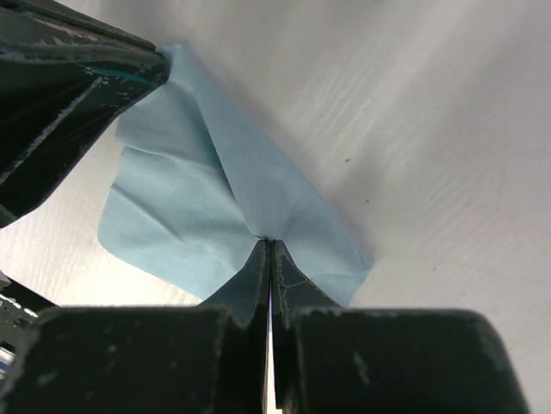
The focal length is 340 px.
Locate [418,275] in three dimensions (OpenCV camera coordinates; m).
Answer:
(0.068, 0.032, 0.159)

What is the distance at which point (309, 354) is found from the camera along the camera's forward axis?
3.3cm

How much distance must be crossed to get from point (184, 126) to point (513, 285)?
0.166 m

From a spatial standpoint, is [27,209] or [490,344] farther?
[27,209]

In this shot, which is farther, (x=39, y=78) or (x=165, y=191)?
(x=165, y=191)

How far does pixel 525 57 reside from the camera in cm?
12.0

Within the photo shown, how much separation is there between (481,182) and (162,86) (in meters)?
0.140

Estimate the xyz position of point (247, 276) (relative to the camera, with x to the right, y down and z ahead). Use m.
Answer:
(-0.008, 0.020, 0.100)

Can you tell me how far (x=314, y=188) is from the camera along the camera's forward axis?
0.151m

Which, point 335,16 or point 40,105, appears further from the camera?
point 335,16

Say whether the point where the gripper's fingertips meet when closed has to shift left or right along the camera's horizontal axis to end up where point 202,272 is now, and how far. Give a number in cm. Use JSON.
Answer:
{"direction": "left", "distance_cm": 3.6}

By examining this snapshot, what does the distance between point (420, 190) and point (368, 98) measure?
0.148 ft

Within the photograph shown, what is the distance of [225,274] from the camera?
0.569 feet

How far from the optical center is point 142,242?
176 mm

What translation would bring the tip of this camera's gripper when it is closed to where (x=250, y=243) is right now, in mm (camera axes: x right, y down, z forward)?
(-10, 0, 10)

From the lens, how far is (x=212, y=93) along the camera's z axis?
0.465 feet

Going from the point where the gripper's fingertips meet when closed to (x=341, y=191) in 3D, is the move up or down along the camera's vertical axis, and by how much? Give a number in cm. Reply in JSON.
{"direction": "up", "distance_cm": 2.4}

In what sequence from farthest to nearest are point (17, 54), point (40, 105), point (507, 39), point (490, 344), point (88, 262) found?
point (88, 262) > point (507, 39) > point (40, 105) > point (17, 54) > point (490, 344)

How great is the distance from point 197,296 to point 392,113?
134mm

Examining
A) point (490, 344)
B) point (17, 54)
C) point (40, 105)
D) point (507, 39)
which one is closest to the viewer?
point (490, 344)

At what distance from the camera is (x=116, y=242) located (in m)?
0.180

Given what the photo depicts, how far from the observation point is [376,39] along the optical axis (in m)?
0.125

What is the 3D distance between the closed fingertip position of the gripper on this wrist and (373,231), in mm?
47

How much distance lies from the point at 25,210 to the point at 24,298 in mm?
141

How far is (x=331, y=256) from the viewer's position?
157 mm

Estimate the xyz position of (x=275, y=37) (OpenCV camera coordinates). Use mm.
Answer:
(0, -67, 131)
